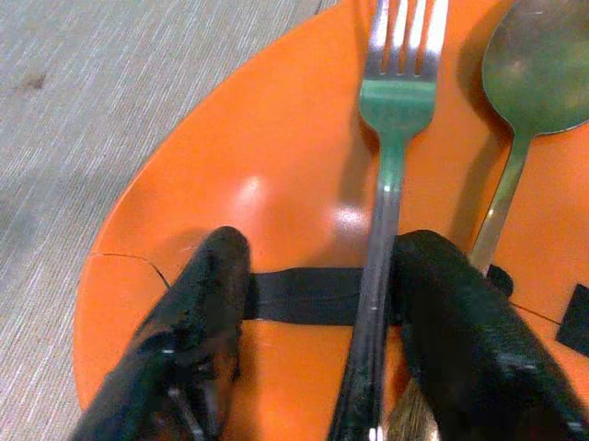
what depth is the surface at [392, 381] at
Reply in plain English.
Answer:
Seen from the camera, the surface at [392, 381] lies at a depth of 9.0 cm.
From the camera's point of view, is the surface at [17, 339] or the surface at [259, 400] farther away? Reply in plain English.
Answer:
Depth comparison of the surface at [259, 400] and the surface at [17, 339]: the farther is the surface at [17, 339].
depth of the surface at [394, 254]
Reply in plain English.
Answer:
In this image, the depth of the surface at [394, 254] is roughly 9.8 cm.
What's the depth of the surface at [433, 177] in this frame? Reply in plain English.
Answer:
The z-distance from the camera to the surface at [433, 177] is 11.0 cm.
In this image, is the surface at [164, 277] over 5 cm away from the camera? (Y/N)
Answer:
Y
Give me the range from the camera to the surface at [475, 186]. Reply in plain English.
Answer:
The surface at [475, 186] is at a depth of 10.8 cm.
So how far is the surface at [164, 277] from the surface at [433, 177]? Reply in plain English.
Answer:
The straight-line distance between the surface at [164, 277] and the surface at [433, 177] is 8.4 cm.
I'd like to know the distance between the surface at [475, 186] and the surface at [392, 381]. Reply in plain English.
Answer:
The vector from the surface at [475, 186] to the surface at [392, 381] has a length of 5.9 cm.
